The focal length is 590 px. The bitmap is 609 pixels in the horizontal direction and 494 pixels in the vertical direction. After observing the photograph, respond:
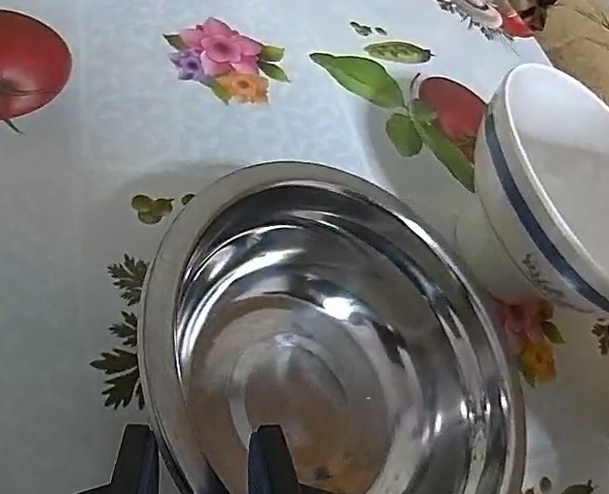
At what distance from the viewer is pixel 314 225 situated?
185 millimetres

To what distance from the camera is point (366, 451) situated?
7.04 inches

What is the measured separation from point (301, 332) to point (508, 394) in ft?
0.235

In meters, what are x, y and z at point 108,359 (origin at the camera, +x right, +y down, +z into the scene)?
(-0.057, 0.033, 0.163)

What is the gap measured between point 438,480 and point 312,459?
0.043 metres

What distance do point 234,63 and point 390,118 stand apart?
8.2 centimetres

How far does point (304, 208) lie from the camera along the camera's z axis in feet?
0.590

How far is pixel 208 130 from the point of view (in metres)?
0.226

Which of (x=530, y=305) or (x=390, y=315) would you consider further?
(x=530, y=305)

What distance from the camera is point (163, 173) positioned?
8.11 inches

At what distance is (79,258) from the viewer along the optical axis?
0.573 ft

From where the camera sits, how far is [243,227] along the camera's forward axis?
6.65 inches

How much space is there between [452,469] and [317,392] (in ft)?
0.169

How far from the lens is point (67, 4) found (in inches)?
9.11

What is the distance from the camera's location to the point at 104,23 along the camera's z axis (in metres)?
0.234

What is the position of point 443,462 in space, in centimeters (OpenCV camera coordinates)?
(4.7, 6.8, 17.8)

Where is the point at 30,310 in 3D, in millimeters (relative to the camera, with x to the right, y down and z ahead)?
(-81, 18, 159)

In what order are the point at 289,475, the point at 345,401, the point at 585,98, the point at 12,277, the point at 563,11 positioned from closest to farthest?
the point at 289,475 → the point at 12,277 → the point at 345,401 → the point at 585,98 → the point at 563,11

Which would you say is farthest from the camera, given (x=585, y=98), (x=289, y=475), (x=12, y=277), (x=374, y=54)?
(x=374, y=54)

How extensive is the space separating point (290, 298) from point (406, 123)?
0.142 metres

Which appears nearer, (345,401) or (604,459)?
(345,401)

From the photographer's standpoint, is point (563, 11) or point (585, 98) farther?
point (563, 11)

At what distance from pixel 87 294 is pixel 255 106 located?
4.54 inches
